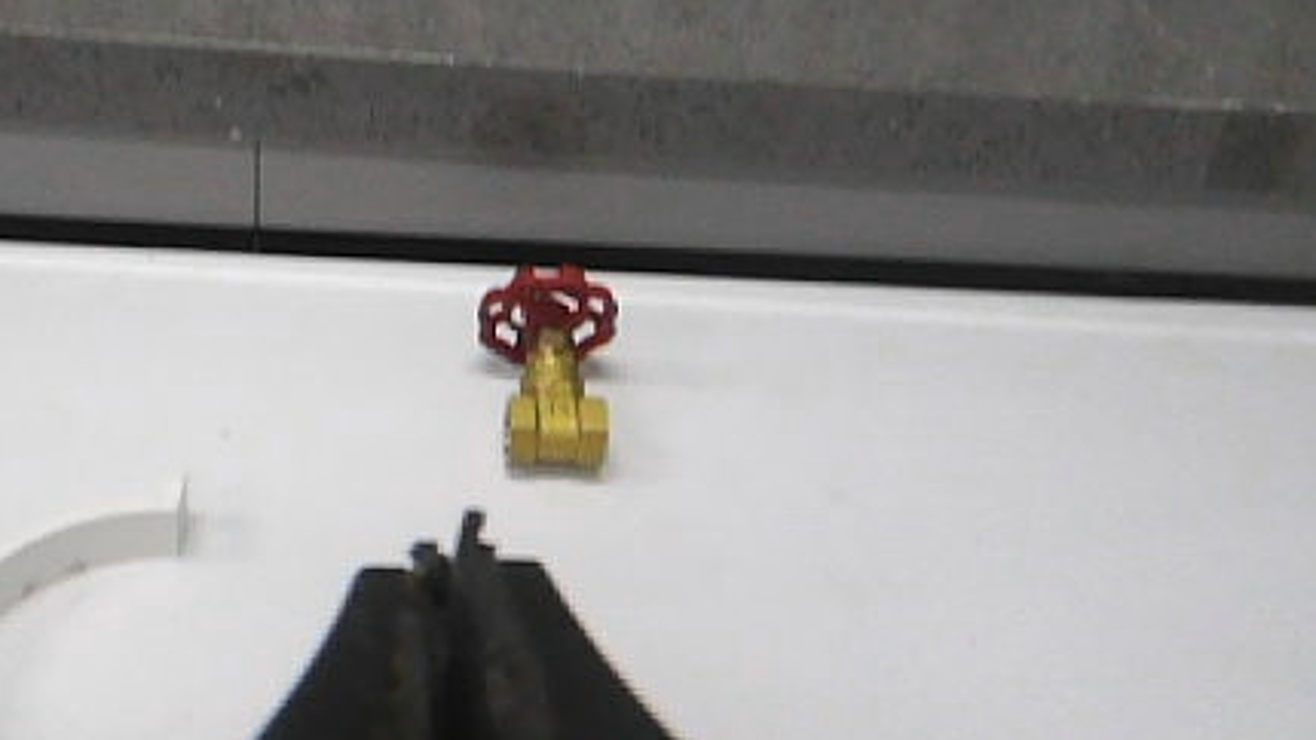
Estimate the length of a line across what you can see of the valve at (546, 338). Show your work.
Real size ≈ 7.3 cm
Edges: (541, 464), (549, 268)
Apparent size = √((549 - 541)² + (464 - 268)²) = 196 px
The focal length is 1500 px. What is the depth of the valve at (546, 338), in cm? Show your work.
Depth = focal length · real size / apparent size = 1500 · 7.3 / 196 = 55.9 cm
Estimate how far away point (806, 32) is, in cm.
60.1
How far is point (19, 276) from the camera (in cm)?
59.5
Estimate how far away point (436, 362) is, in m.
0.565
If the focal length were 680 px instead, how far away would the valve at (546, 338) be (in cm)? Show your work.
Depth = focal length · real size / apparent size = 680 · 7.3 / 196 = 25.3 cm
